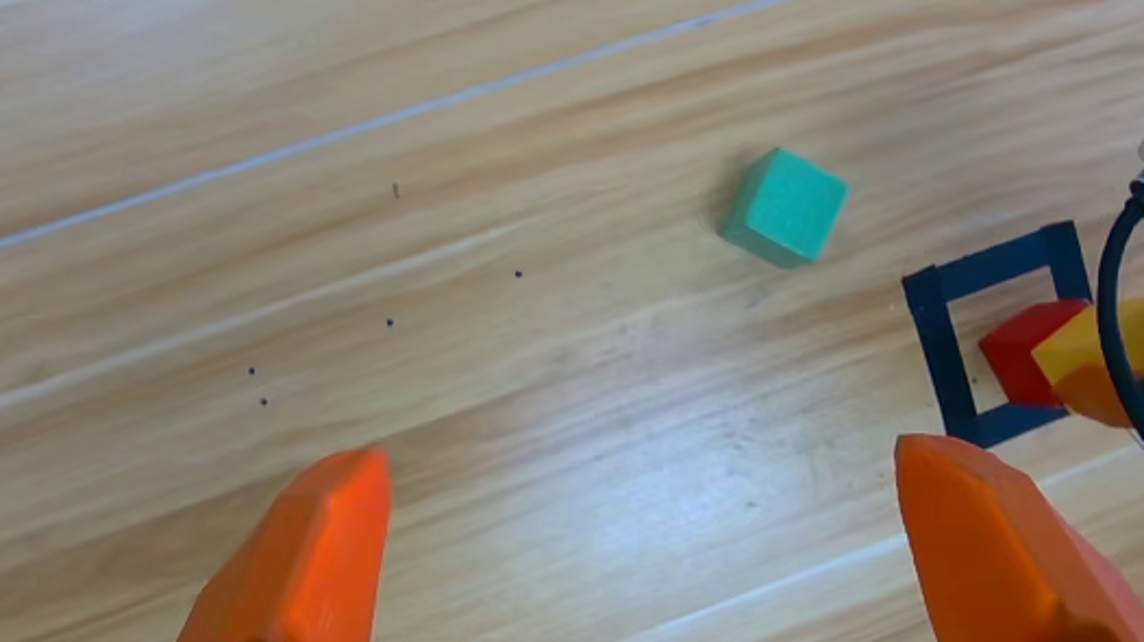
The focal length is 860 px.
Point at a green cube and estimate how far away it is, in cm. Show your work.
Location: (781, 205)
Edges: (757, 256), (805, 159)
Apparent size = √((805 − 757)² + (256 − 159)²) = 108 px
Physical size ≈ 5.1 cm
Distance from the camera = focal length × physical size ÷ apparent size = 860 × 5.1 ÷ 108 = 40.6 cm
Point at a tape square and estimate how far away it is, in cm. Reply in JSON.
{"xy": [940, 331], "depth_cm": 45.2}
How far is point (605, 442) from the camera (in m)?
0.435
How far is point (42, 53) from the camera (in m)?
0.386
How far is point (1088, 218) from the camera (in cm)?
45.7
